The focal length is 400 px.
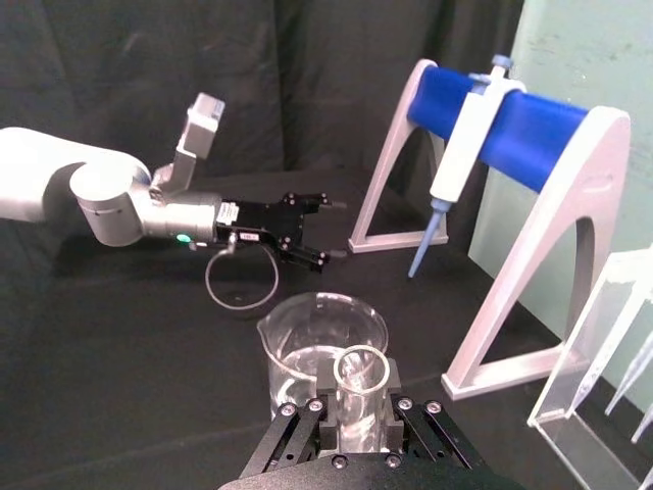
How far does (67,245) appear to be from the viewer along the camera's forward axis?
603 mm

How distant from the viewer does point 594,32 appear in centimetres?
67.8

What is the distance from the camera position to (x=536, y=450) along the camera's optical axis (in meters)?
0.363

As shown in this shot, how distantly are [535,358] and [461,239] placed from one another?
62.3 cm

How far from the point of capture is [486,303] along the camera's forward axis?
1.214 ft

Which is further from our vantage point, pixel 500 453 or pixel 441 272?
pixel 441 272

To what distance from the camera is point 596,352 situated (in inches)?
12.63

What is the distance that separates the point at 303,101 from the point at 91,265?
525 mm

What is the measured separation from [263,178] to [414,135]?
36.0cm

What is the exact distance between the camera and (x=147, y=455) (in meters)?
0.339

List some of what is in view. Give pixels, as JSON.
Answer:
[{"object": "tube", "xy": [361, 371]}, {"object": "beaker", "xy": [306, 341]}]

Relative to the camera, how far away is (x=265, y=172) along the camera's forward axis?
2.957 feet

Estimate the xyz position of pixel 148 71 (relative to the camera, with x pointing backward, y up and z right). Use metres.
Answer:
(-0.731, 0.319, -0.325)

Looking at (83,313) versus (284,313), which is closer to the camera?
(284,313)

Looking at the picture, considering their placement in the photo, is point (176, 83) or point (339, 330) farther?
point (176, 83)

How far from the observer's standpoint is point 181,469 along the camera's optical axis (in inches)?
13.04

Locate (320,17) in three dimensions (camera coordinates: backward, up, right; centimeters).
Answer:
(-77.1, 44.1, -0.9)

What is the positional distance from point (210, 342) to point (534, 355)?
359 mm
